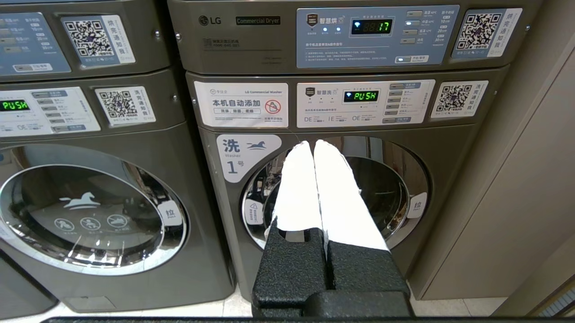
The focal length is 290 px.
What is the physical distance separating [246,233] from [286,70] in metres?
0.528

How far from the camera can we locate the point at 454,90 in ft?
1.966

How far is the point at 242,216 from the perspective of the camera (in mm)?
833

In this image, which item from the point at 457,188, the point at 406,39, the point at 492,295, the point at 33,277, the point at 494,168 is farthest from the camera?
the point at 492,295

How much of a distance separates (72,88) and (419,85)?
688 millimetres

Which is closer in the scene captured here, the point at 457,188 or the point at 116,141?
the point at 116,141

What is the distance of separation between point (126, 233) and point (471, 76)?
0.989 meters

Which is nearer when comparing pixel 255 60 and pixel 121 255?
pixel 255 60

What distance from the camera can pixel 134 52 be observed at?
54.9cm

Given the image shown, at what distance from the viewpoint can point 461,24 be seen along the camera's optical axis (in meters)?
0.510

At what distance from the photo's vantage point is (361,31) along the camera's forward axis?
0.506 m

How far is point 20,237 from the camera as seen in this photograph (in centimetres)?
83.3

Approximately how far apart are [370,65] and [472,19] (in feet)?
0.610

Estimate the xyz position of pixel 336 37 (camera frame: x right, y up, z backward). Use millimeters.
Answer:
(82, 217, -511)

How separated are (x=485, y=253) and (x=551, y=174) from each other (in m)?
0.365

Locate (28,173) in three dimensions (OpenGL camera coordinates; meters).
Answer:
(-0.635, -0.030, -0.706)

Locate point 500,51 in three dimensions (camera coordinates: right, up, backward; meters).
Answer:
(0.405, 0.209, -0.556)

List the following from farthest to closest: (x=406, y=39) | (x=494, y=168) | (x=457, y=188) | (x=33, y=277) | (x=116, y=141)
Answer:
(x=33, y=277)
(x=457, y=188)
(x=494, y=168)
(x=116, y=141)
(x=406, y=39)

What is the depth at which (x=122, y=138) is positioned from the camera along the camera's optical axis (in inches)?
26.04

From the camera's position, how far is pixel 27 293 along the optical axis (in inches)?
42.54

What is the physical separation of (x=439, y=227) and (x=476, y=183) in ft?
0.752

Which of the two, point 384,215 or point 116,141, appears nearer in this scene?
point 116,141

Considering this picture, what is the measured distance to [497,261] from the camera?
104.5 cm
